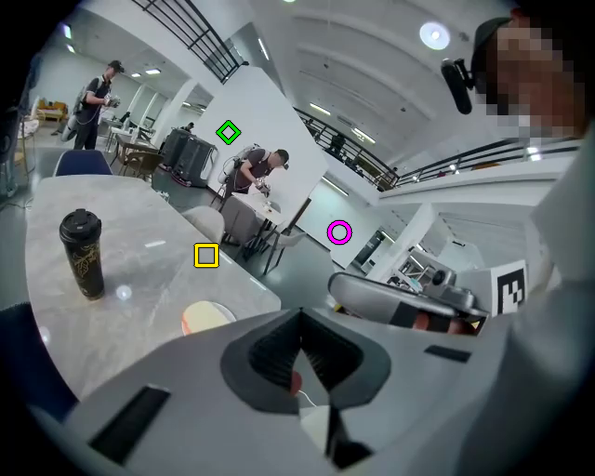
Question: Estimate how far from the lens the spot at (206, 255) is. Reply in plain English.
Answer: Its depth is about 1.6 feet.

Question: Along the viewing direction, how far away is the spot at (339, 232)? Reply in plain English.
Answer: Roughly 11.8 feet.

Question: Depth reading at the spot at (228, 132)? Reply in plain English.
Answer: The spot at (228, 132) sits about 8.4 feet away.

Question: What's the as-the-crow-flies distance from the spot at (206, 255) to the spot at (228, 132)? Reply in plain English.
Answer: Approximately 11.3 feet.

